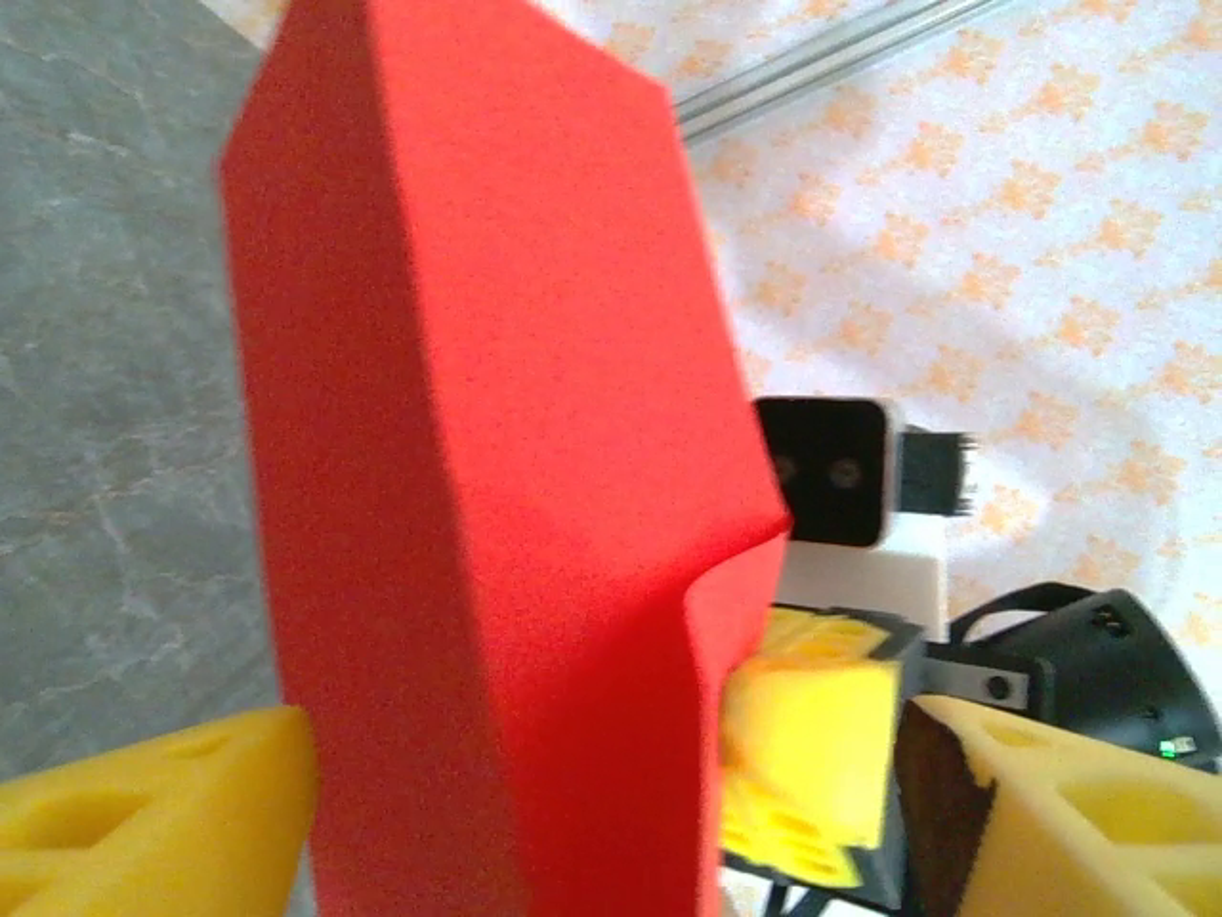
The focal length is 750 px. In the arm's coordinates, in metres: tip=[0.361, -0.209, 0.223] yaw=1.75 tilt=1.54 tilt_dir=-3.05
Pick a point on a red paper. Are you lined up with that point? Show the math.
Red paper: pixel (524, 524)
Spot straight below the gripper: (550, 755)
Offset right in the image ≈ -0.022 m
Offset up in the image ≈ 0.020 m
Image right, in the arm's axes = (cos(yaw), sin(yaw)) = (cos(1.75), sin(1.75)) = (-0.178, 0.984)
Image up, in the arm's axes = (-sin(yaw), cos(yaw)) = (-0.984, -0.178)
Move = offset right × image right + offset up × image up = -0.022 × (-0.178, 0.984) + 0.020 × (-0.984, -0.178) = (-0.016, -0.025) m
Target = tip + move = (0.361, -0.209) + (-0.016, -0.025) = (0.345, -0.234) m
Distance to move = √((-0.016)² + (-0.025)²) = 0.030 m
Lined up (within 0.02 m)? 0.030 ≥ 0.02, so no
